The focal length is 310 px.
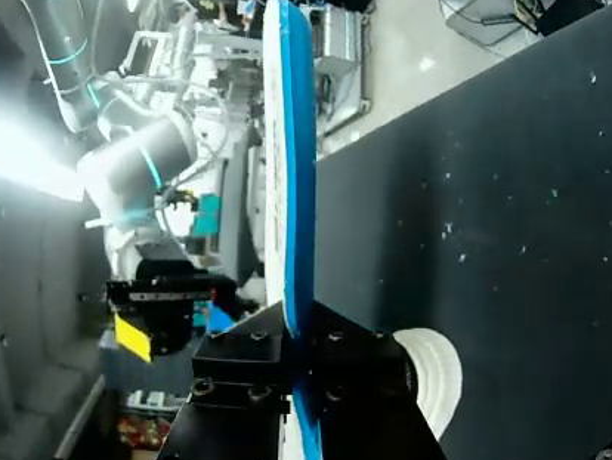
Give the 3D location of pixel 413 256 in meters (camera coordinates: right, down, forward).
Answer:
(0.086, 0.023, 0.242)

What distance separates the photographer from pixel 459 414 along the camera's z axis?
0.559 ft

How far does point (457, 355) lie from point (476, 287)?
0.165 feet

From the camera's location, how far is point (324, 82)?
2.12 metres

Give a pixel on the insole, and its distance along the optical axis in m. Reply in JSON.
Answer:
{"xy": [289, 172], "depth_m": 0.079}

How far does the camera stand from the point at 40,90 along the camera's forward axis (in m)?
2.07

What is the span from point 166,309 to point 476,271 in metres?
0.27

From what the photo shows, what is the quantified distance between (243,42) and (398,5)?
41.97 inches

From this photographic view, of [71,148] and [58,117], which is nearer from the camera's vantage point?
[58,117]

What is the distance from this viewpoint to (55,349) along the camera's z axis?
3.29 m

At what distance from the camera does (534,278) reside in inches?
5.35

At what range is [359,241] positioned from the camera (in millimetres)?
325

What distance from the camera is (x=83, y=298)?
429.8 centimetres

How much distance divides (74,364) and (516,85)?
5.48m

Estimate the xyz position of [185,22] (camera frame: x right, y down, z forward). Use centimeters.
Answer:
(-72.0, -121.1, 145.7)

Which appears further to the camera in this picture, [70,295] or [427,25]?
[70,295]

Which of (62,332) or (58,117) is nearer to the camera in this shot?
(58,117)

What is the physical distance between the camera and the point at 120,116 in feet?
1.30
